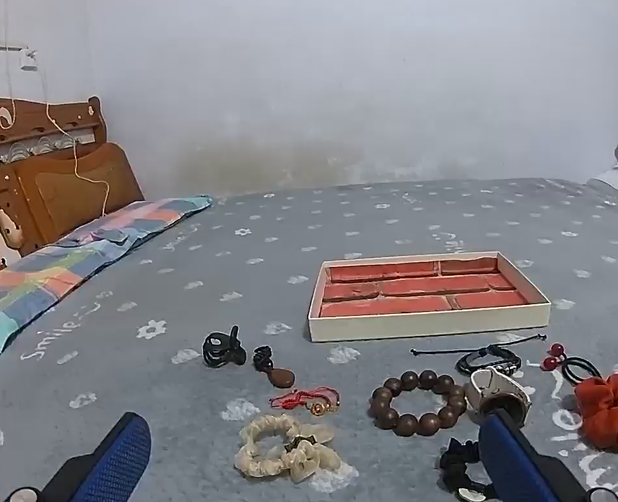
- What's the distance to the orange scrunchie at (617, 409) from the camera position in metres? Roughly is fine. Format: JSON
- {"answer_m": 0.24}
- Please determine whether the black scrunchie at (461, 466) is closer to the camera than the white watch at (497, 392). Format: JSON
- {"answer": true}
- What's the camera depth reading for the point at (278, 195) in metres? Roughly is fine. Format: JSON
- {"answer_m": 1.71}
- How far does the patchwork pillow at (54, 272) lie from the point of view of this shot in metres? Roughly is fine. Format: JSON
- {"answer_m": 0.83}
